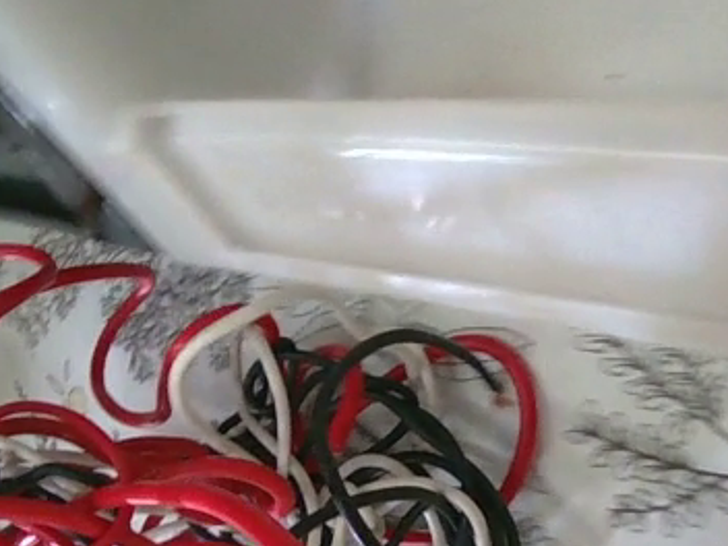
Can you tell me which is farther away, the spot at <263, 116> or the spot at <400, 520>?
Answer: the spot at <400, 520>
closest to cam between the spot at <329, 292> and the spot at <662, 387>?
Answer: the spot at <662, 387>
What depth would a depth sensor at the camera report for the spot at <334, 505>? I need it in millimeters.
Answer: 127 mm
